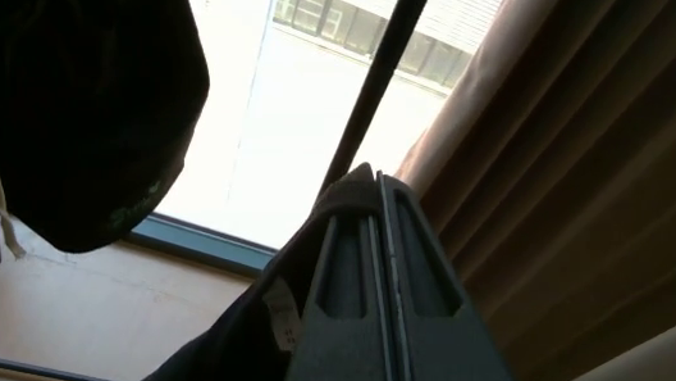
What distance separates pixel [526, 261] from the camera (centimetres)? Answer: Maybe 88.2 centimetres.
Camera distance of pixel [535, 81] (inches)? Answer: About 25.0 inches.
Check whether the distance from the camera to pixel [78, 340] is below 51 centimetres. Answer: No.
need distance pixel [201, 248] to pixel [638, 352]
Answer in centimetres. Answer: Roughly 128.9 centimetres in a straight line.
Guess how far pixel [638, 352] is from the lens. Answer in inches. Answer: It's roughly 40.4 inches from the lens.
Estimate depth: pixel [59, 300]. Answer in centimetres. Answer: Somewhere near 111.3 centimetres.
